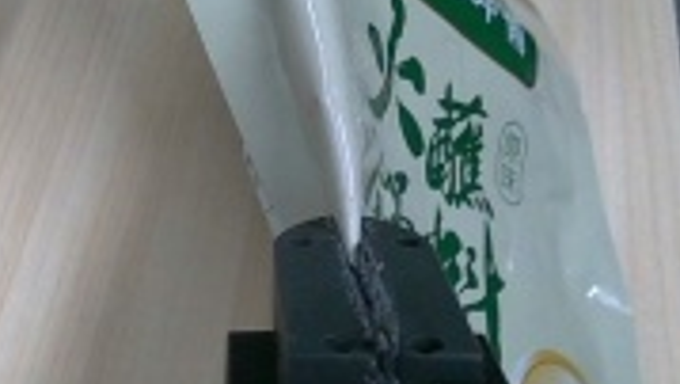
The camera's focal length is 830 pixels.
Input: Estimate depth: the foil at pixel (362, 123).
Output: 0.115 m
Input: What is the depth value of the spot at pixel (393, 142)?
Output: 0.130 m
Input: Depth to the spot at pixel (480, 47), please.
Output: 0.158 m
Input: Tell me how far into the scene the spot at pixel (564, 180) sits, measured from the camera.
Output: 0.176 m
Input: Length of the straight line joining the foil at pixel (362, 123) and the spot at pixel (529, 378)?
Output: 0.062 m
